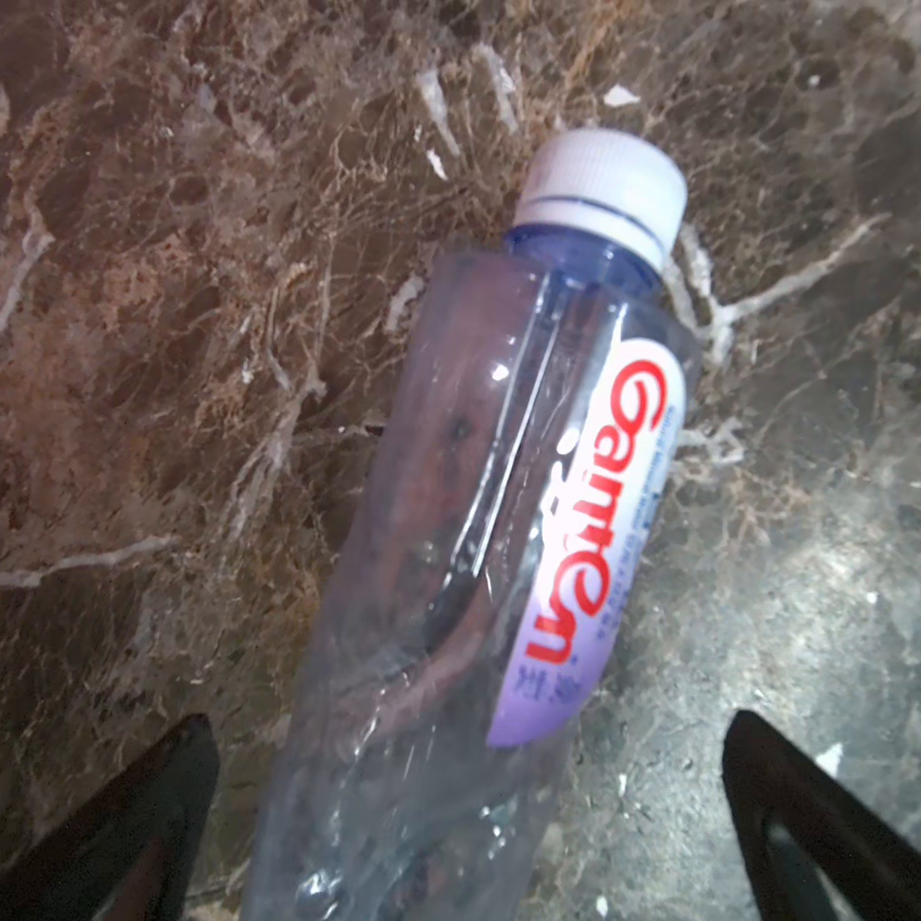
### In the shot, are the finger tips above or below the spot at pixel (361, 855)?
Above.

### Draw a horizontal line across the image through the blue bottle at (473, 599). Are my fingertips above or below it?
Below.

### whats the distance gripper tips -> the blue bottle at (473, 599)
Approximately 1.2 in.

